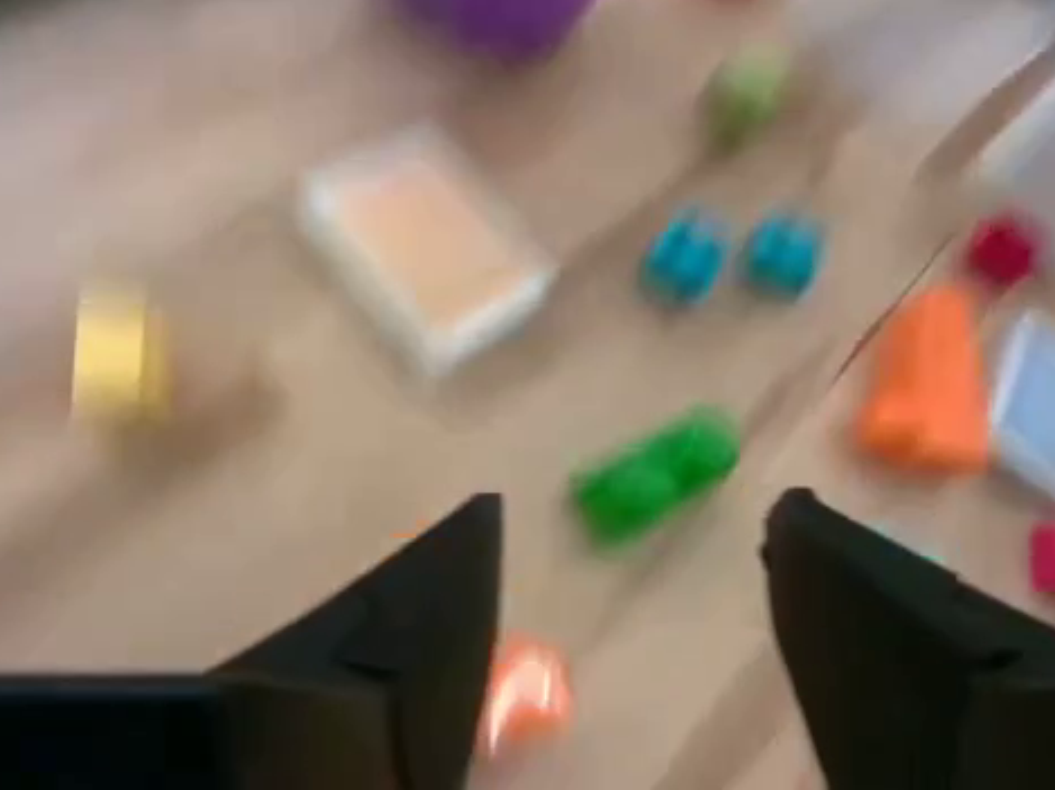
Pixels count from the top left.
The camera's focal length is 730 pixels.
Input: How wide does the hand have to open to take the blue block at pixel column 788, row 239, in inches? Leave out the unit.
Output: 1.4
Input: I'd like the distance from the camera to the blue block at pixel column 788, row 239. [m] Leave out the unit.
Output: 0.357
